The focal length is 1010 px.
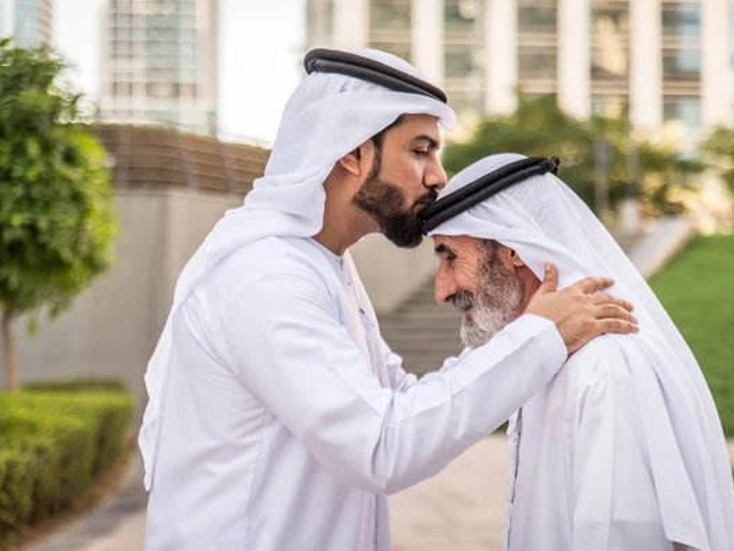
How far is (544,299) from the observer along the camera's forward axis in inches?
86.5

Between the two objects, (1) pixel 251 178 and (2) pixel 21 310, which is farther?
(1) pixel 251 178

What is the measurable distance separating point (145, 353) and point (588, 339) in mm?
13346

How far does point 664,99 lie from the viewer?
54195 mm

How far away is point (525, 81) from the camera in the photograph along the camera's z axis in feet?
176

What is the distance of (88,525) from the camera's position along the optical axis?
7572 mm

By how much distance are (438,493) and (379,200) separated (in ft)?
20.7

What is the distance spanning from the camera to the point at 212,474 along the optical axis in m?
2.30

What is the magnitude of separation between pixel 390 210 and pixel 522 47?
53809 millimetres

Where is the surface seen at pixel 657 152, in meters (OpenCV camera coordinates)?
(11.45, -4.86, 39.79)

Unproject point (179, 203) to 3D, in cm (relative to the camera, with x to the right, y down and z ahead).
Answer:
(-277, -107, 1507)

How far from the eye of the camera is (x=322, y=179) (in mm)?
2410

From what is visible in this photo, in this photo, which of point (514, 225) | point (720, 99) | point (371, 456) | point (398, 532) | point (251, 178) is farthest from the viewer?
point (720, 99)

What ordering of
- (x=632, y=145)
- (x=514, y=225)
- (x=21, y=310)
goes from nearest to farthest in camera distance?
(x=514, y=225) → (x=21, y=310) → (x=632, y=145)

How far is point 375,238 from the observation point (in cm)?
1764

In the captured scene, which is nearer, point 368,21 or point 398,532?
point 398,532

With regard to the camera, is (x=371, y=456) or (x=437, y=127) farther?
(x=437, y=127)

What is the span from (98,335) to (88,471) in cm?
638

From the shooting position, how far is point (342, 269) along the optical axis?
2632mm

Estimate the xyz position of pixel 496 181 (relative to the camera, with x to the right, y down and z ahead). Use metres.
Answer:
(0.31, -0.23, 2.42)

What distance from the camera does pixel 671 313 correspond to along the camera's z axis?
15.4 m

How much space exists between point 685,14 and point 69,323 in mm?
47531

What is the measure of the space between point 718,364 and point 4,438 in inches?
378
